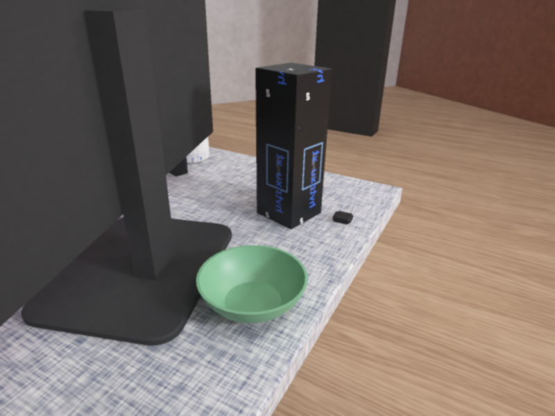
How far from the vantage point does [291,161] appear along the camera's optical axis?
0.52 meters

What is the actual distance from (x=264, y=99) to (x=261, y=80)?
0.076 feet

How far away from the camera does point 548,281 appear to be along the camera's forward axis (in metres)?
1.46

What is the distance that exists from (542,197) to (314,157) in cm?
203.1

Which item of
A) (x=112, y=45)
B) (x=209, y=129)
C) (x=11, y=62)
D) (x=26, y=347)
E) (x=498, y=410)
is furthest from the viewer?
(x=498, y=410)

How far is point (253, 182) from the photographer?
70.7cm

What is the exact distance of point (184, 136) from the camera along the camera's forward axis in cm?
55.0

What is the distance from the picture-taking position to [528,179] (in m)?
2.29

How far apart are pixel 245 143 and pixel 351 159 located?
739 mm

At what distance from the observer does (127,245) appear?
0.51 meters

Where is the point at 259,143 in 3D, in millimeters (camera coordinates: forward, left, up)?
(549, 24, 89)

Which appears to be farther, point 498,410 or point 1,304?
point 498,410

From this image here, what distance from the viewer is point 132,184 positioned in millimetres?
392

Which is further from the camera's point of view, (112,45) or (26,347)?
(26,347)

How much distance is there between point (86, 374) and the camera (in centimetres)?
34.6

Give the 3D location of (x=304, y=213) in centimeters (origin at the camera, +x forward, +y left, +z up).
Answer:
(57.5, -3.9, -0.8)

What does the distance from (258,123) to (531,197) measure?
2.05 m

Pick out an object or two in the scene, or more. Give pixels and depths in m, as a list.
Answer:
- box (291, 141): 0.508 m
- monitor (101, 165): 0.368 m
- bowl (252, 283): 0.453 m
- plug (343, 217): 0.581 m
